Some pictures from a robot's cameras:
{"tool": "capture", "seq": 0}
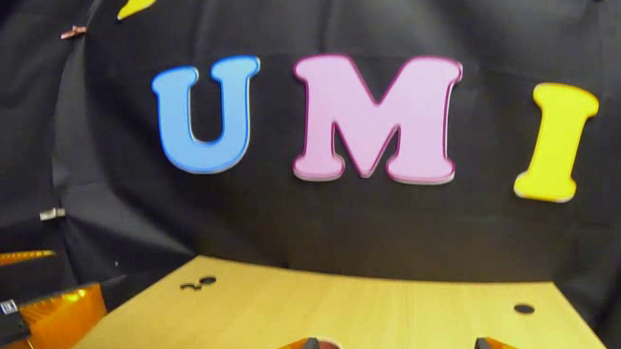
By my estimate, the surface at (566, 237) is 53.1 cm from the camera.
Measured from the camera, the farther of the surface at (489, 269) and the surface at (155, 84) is the surface at (155, 84).
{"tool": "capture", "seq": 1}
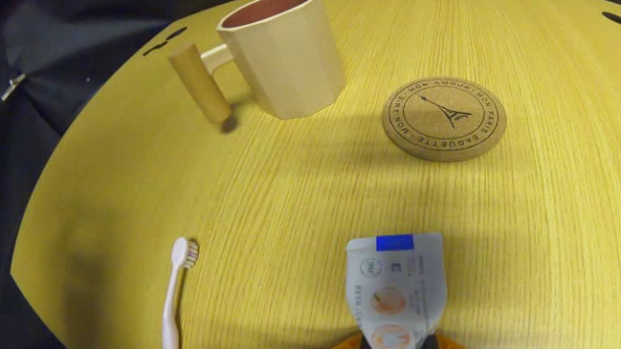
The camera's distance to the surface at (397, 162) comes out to 19.4 cm.
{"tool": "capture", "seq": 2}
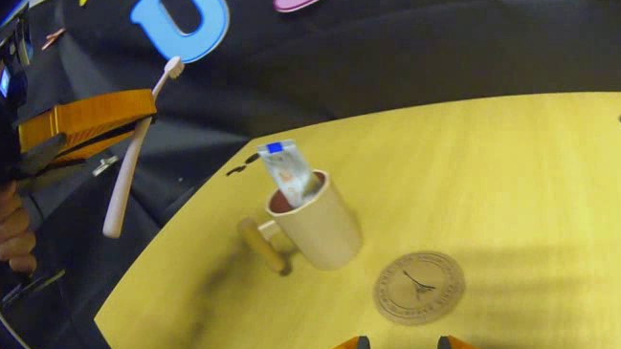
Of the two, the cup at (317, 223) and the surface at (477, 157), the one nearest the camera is the cup at (317, 223).
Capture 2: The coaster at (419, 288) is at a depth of 24.9 cm.
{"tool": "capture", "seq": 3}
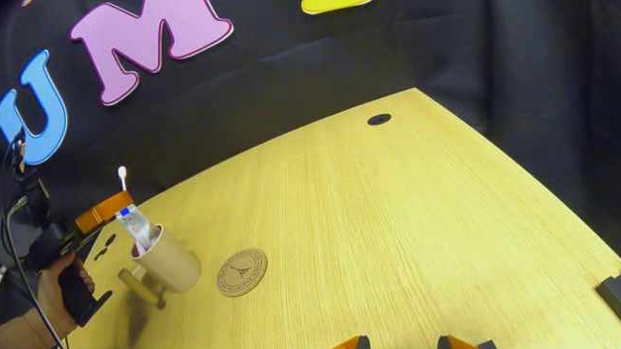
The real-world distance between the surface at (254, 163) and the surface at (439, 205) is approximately 46.6 cm.
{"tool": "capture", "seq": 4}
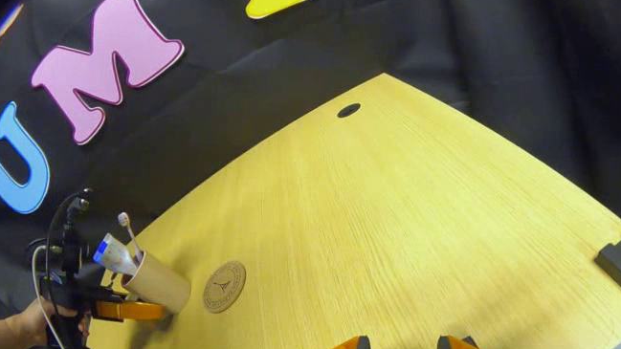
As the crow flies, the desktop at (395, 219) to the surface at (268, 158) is 40.1 cm.
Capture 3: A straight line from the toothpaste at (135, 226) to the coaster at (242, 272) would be 17.5 cm long.
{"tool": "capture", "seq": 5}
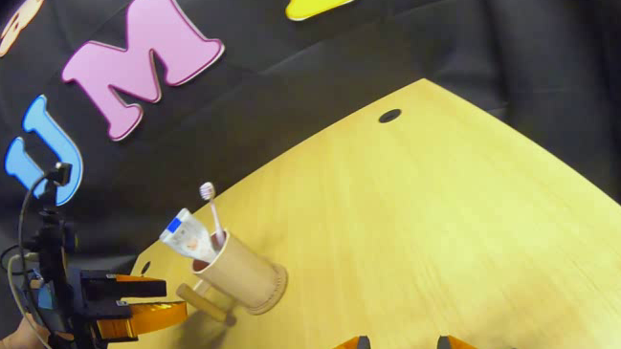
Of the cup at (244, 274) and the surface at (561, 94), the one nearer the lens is the cup at (244, 274).
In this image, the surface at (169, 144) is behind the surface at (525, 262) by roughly 49.6 cm.
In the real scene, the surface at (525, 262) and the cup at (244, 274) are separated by 31.5 cm, point to point.
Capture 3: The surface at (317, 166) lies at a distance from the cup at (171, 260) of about 30.9 cm.
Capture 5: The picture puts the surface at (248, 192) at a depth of 72.6 cm.
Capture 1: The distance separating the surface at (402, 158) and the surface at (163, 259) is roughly 19.7 cm.
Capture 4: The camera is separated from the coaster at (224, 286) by 39.5 cm.
